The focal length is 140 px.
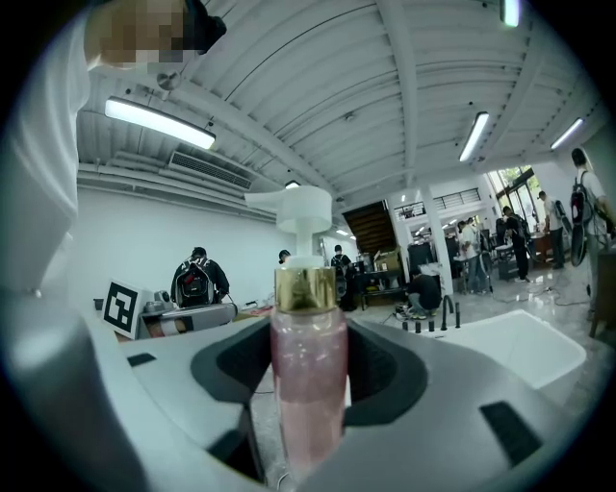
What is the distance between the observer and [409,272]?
3.320m

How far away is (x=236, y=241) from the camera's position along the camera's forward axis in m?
2.751

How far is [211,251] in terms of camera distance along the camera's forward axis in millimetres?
2286

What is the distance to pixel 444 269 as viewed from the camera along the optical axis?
7.795 ft

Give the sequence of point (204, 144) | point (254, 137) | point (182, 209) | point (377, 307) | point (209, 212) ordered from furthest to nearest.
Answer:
1. point (377, 307)
2. point (209, 212)
3. point (182, 209)
4. point (254, 137)
5. point (204, 144)

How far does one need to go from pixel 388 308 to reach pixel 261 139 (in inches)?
154.75

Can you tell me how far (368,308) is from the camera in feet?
10.687

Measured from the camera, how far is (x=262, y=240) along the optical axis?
10.950ft

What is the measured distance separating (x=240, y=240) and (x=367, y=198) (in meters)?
3.387

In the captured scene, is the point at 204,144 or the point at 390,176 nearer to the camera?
the point at 204,144

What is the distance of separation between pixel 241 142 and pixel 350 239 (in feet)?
18.606

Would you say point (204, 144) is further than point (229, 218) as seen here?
No

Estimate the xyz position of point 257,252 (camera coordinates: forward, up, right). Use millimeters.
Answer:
(3145, -153, -1208)

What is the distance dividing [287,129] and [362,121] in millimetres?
1020

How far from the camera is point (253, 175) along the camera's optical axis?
2347 millimetres

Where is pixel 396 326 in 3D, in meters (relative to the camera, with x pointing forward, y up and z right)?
(2.068, -1.387, 1.460)

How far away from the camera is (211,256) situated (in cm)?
227.0
